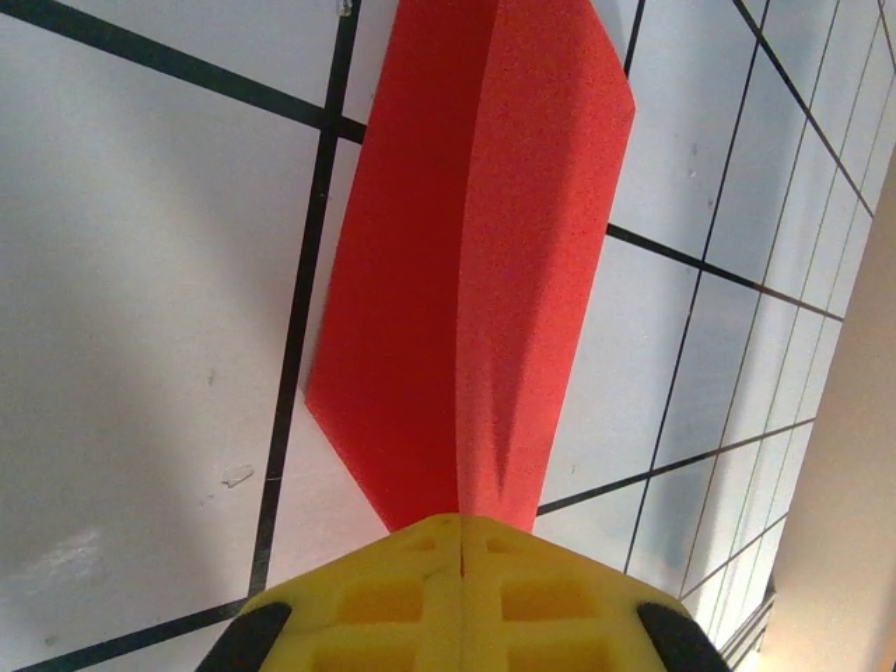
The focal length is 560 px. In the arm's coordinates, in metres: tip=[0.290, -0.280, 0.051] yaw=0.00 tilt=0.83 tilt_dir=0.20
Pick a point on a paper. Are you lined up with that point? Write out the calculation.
Paper: pixel (478, 280)
Spot straight below the gripper: (316, 456)
Gap right in the image ≈ 0.039 m
Gap up in the image ≈ 0.035 m
Image right, in the arm's axes = (cos(yaw), sin(yaw)) = (cos(0.00), sin(0.00)) = (1.000, 0.000)
Image up, in the arm's axes = (-sin(yaw), cos(yaw)) = (0.000, 1.000)
Move = gap right * image right + gap up * image up = 0.039 * (1.000, 0.000) + 0.035 * (0.000, 1.000) = (0.039, 0.035) m
New position = tip + move = (0.290, -0.280) + (0.039, 0.035) = (0.329, -0.245) m
Distance to move = sqrt(0.039^2 + 0.035^2) = 0.052 m
Lined up (within 0.02 m)? 0.052 >= 0.02, so no
